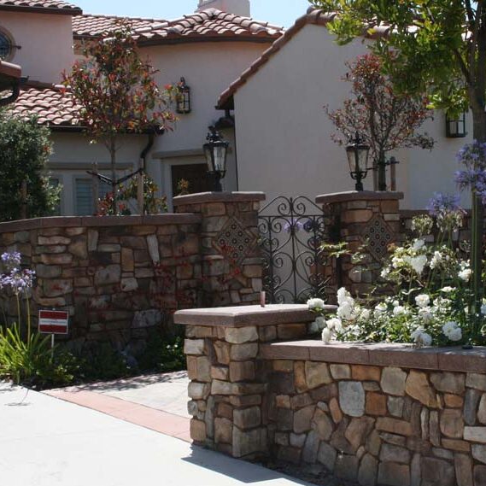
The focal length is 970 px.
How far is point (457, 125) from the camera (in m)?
12.62
